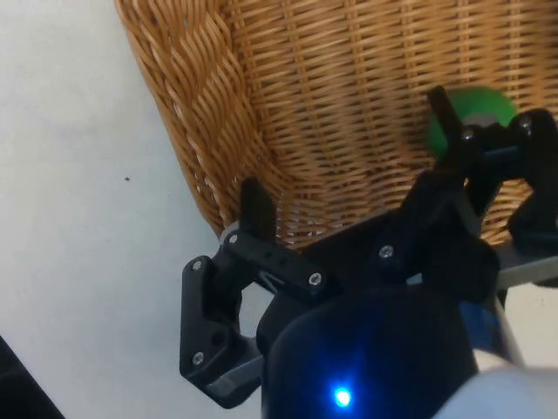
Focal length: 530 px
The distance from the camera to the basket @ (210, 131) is 0.257m.
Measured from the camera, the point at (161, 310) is 0.403m away.
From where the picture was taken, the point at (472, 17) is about 0.254m away.
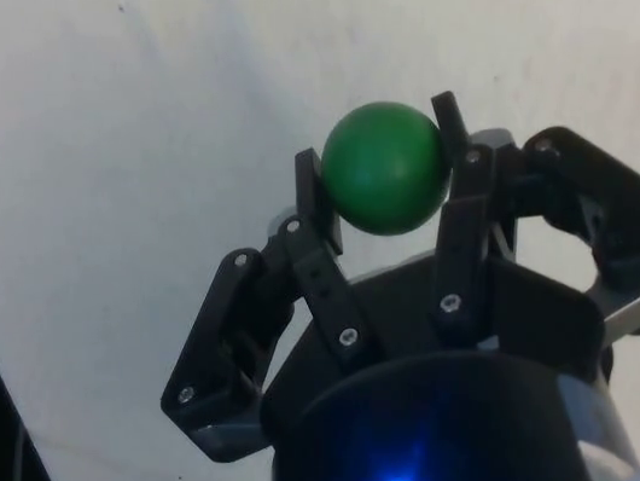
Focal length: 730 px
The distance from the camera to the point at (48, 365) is 0.572m.
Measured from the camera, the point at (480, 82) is 0.425m away.
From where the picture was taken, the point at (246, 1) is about 0.406m away.
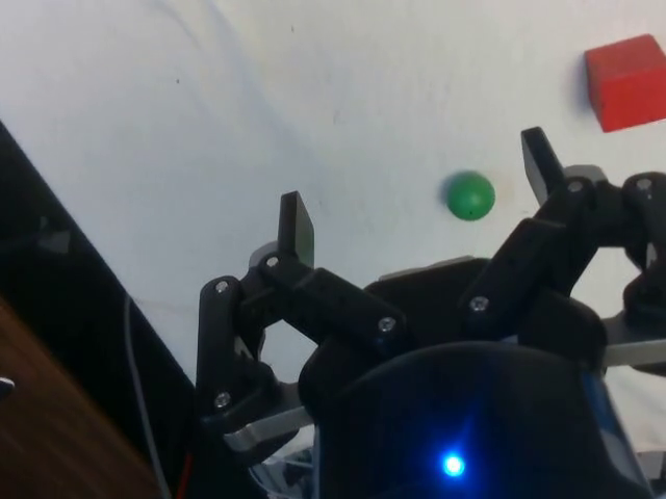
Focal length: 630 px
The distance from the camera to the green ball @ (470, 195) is 0.565m.
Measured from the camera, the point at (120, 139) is 0.591m away.
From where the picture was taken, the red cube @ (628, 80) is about 0.467m away.
